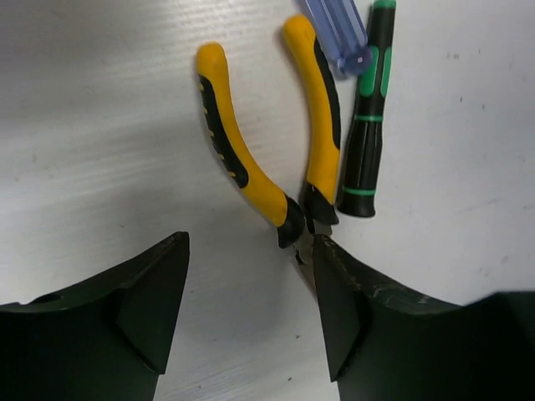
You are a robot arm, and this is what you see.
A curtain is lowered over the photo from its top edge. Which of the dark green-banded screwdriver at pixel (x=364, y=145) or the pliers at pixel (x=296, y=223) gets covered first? the dark green-banded screwdriver
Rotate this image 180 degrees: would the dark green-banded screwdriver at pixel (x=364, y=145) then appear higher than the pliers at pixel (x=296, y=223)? no
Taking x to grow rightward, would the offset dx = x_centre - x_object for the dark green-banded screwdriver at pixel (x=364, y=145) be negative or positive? negative
